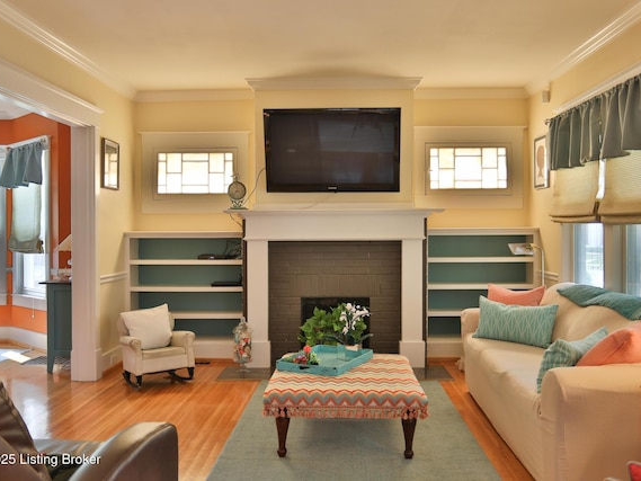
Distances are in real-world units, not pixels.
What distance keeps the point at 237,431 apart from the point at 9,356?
12.0 ft

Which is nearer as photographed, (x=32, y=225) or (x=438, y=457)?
(x=438, y=457)

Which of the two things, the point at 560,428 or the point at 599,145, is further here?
the point at 599,145

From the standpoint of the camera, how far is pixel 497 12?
3637 millimetres

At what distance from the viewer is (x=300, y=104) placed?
17.4 ft

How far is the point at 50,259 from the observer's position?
606cm

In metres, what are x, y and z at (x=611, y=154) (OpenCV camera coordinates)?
(1.99, -0.59, 3.59)

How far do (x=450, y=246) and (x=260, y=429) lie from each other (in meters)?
3.03

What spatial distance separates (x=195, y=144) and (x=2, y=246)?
292cm

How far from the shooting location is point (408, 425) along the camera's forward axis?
124 inches

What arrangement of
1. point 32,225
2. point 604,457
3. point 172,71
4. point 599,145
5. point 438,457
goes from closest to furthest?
point 604,457, point 438,457, point 599,145, point 172,71, point 32,225

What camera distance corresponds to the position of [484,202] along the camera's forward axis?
569 cm

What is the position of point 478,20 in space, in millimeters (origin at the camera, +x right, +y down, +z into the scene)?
(1130, -1574, 3782)

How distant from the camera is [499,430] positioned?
3.40 metres

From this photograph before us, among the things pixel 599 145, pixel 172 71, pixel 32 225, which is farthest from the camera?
pixel 32 225

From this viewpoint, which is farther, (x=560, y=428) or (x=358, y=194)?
(x=358, y=194)

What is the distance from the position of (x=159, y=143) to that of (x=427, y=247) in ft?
10.1

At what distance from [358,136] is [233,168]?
4.79 ft

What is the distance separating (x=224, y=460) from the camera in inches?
124

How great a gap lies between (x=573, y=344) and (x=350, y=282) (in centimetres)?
276

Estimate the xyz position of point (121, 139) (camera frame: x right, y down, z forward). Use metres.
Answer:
(-2.05, -1.04, 5.53)

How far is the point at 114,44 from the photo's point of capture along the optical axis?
430 cm

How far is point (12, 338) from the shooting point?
661 cm
